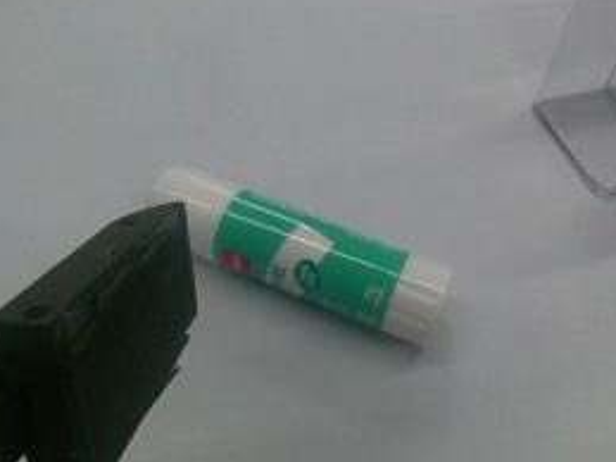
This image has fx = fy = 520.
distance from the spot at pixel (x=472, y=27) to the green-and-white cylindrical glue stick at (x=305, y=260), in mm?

177

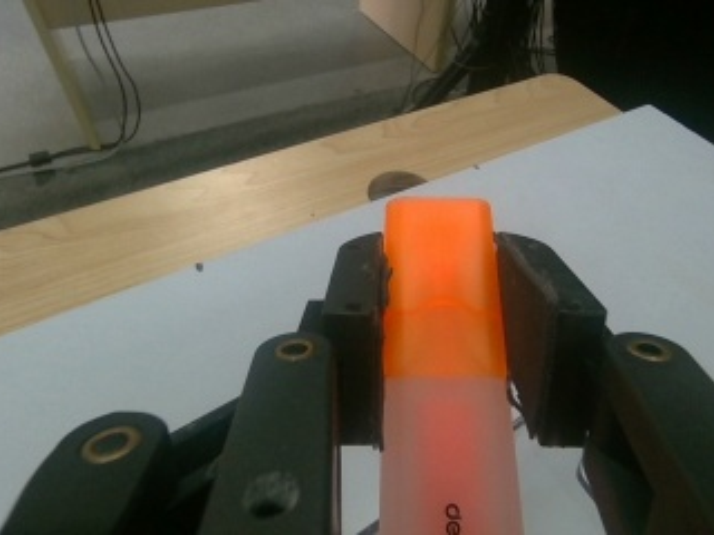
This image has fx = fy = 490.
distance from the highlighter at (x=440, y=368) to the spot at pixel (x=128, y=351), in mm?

210

